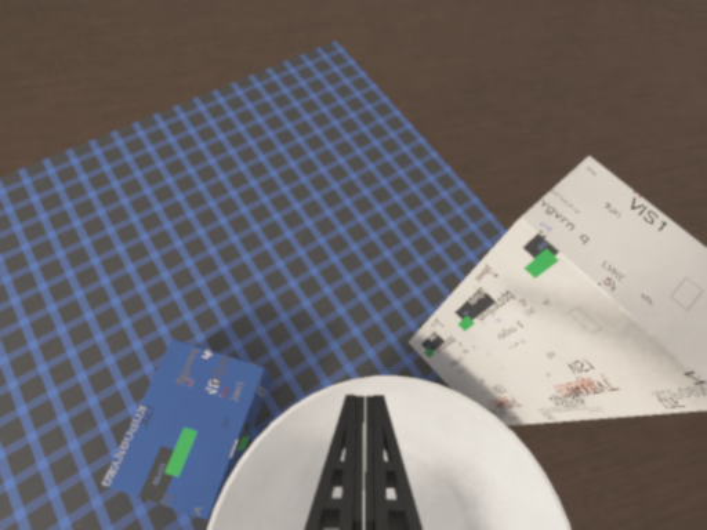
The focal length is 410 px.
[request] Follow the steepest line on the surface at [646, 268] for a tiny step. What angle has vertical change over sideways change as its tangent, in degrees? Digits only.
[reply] 0
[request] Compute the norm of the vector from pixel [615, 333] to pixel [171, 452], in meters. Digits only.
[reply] 0.27
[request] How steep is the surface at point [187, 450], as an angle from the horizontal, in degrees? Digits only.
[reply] 0
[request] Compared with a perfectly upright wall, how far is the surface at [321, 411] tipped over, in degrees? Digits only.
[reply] 29
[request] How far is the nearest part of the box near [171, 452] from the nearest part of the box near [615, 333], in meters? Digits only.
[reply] 0.12
